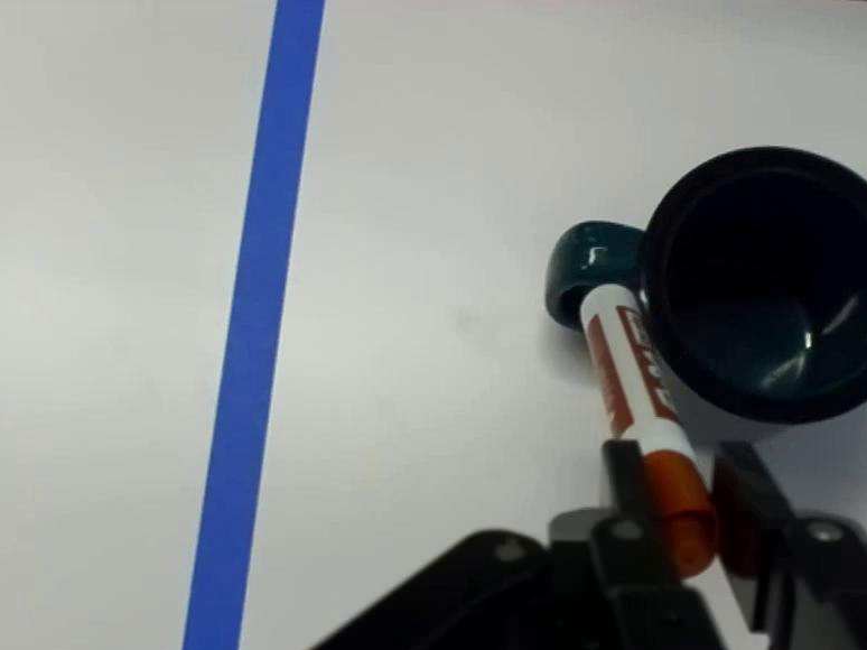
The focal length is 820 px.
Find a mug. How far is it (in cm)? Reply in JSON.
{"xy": [770, 270], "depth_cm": 36.8}
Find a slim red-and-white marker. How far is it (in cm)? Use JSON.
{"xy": [640, 407], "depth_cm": 19.3}
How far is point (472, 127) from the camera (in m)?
0.40
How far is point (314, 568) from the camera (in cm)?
36.0
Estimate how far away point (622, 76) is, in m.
0.41
